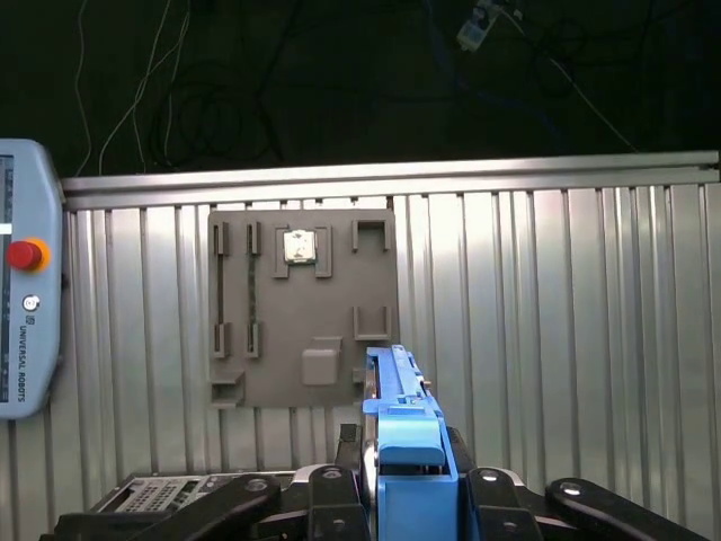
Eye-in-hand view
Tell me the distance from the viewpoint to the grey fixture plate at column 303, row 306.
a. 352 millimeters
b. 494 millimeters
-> b
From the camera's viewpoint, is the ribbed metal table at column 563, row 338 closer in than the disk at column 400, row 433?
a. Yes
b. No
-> b
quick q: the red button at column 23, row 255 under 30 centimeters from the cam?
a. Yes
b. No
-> b
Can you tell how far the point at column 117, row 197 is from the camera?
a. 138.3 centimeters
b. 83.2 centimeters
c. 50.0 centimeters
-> c
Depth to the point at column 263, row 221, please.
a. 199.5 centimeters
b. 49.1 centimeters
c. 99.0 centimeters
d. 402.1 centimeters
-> b
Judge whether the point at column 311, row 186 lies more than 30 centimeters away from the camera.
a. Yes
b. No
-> a
